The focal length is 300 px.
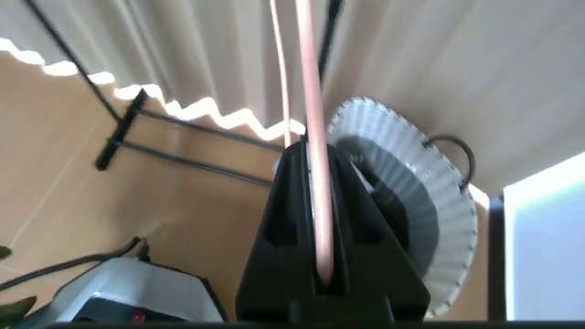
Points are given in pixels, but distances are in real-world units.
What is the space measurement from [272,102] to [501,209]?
36.49 inches

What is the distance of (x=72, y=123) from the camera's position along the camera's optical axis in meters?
1.159

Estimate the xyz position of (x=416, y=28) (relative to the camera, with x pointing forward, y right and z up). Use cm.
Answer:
(71.7, 30.1, 33.0)

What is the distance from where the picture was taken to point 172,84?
1.126 meters

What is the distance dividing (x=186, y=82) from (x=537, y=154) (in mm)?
1196

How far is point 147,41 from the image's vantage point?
0.936 m

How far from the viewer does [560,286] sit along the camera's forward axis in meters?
0.805

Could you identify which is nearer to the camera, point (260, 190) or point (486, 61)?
point (486, 61)

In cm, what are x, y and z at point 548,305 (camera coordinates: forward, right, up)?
(82.5, 71.2, -38.7)

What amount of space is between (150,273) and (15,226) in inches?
24.94

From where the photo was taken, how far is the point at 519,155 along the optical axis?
0.972 m

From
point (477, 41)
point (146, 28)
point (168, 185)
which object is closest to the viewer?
point (477, 41)

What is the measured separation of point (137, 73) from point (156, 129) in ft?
0.704

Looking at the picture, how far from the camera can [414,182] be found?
33.46 inches

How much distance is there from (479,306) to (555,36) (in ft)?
2.756

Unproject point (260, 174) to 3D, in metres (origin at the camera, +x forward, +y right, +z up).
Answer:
(1.130, -0.118, -0.031)

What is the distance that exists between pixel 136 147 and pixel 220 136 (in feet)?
1.043

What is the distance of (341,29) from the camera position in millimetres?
765

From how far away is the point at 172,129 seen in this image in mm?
1174

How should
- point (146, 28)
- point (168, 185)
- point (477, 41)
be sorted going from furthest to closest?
point (168, 185) > point (146, 28) > point (477, 41)

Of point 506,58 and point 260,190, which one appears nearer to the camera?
point 506,58

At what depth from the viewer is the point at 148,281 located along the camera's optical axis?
0.752m

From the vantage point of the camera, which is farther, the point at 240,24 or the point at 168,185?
the point at 168,185
